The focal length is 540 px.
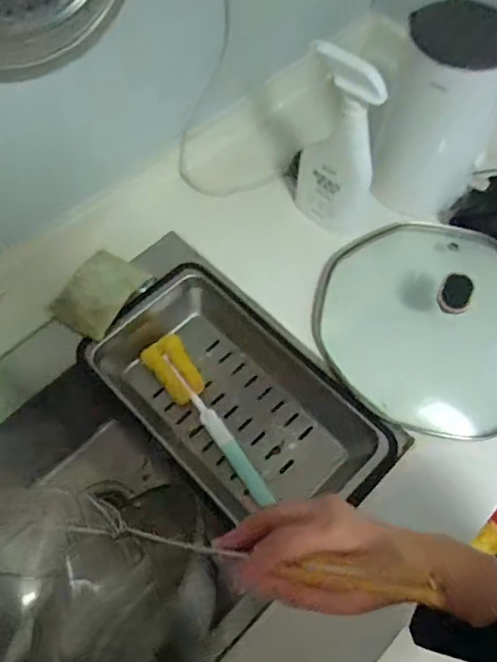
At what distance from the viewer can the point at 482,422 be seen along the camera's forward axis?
77.1 cm

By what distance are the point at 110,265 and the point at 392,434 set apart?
44.0 cm

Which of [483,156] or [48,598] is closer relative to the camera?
[48,598]

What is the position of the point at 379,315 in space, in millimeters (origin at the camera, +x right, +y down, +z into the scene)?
(192, -23, 797)

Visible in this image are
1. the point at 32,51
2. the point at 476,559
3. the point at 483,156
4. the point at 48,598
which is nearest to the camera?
the point at 476,559

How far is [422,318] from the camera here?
0.779 metres

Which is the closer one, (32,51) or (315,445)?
(32,51)

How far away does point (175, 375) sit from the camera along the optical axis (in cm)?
72.3

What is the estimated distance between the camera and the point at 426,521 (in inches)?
26.35

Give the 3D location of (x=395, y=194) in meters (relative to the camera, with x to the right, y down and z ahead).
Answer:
(0.219, -0.203, 0.805)

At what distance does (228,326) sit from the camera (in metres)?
0.777

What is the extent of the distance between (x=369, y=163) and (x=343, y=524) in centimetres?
49.2

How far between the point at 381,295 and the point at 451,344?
120 millimetres

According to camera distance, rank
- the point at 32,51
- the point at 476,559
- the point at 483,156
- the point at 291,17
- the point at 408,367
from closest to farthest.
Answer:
the point at 476,559
the point at 32,51
the point at 483,156
the point at 408,367
the point at 291,17

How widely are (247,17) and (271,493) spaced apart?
0.810 meters

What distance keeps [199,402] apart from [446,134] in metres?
0.472

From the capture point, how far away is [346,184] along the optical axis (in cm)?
71.9

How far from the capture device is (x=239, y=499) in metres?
0.673

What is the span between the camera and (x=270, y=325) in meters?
0.733

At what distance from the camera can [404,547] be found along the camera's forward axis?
1.201 ft

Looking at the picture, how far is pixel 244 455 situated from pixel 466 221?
45.8 cm

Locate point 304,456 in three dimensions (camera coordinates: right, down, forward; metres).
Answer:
(0.073, 0.164, 0.705)

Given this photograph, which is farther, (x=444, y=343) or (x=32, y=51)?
(x=444, y=343)
